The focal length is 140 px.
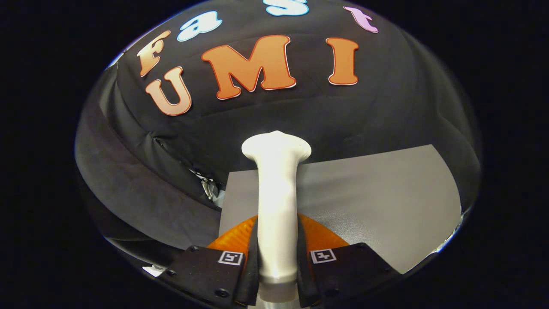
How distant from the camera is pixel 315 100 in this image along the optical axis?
0.62 meters

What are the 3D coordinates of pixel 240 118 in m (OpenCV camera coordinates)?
(-0.199, -0.253, 0.698)

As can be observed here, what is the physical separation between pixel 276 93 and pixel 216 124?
0.39 meters

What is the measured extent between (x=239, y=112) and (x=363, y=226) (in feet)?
2.36

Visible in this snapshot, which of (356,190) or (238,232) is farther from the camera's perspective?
(356,190)

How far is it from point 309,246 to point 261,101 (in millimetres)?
679

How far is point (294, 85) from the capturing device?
558 millimetres

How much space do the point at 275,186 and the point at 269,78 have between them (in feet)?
1.95

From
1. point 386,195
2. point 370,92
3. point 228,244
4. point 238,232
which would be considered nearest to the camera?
point 228,244

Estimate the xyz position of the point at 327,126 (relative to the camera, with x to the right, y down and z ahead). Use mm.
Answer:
(286, -221, 756)

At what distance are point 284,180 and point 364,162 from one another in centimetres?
19.6

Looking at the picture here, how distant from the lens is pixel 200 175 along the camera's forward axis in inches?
44.77

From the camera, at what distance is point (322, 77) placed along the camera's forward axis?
51.8 cm

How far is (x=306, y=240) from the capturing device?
8.9 cm

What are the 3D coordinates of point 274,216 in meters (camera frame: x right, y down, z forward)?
(-0.003, 0.053, 0.108)

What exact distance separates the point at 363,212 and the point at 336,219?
46 mm

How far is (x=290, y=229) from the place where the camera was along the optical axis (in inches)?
4.00

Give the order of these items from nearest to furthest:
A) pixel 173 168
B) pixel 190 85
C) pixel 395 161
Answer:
pixel 395 161, pixel 190 85, pixel 173 168

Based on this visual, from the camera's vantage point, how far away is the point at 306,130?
30.72 inches

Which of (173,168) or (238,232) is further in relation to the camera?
(173,168)

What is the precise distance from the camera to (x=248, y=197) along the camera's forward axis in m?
0.23

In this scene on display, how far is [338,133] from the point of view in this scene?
79.4 centimetres

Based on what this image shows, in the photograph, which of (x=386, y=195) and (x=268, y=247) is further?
(x=386, y=195)
